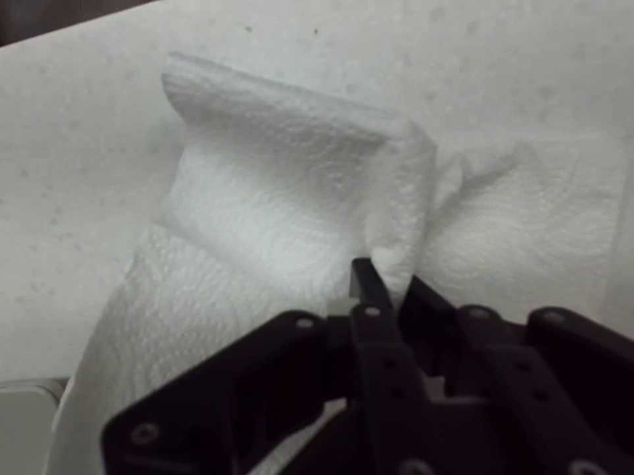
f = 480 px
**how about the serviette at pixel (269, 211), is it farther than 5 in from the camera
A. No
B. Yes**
B

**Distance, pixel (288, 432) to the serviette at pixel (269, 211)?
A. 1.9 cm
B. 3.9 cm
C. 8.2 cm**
C

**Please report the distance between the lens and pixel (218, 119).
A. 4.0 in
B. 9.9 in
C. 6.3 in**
C

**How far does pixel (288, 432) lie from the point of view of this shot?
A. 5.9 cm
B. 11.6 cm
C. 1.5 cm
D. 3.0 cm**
B

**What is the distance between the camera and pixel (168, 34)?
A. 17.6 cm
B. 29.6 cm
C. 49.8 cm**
A

